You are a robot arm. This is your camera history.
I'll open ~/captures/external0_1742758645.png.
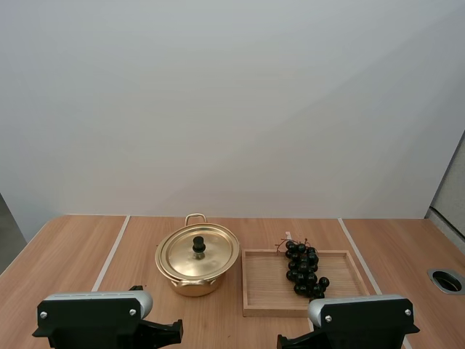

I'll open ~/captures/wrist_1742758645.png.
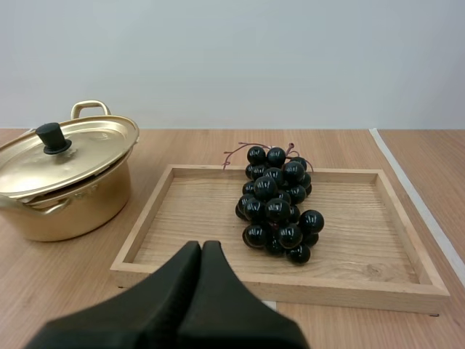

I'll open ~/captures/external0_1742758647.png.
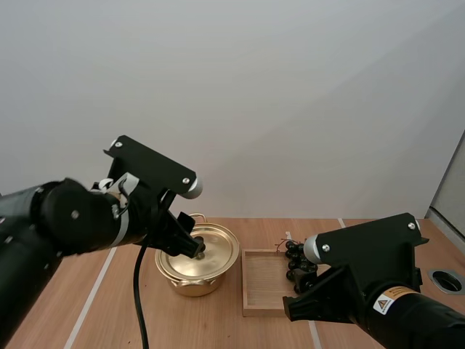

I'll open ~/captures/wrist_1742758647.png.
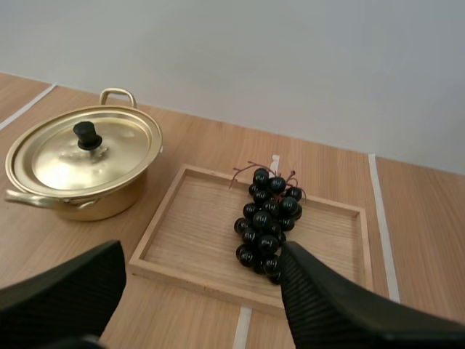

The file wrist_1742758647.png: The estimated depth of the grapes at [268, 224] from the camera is 29.8cm.
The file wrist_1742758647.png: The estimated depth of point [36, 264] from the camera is 30.8cm.
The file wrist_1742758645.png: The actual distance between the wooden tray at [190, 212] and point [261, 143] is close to 18.0cm.
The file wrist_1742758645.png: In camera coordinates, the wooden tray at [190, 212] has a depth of 30.7cm.
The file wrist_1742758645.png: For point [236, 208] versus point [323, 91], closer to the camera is point [236, 208].
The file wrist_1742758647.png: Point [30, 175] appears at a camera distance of 30.3cm.
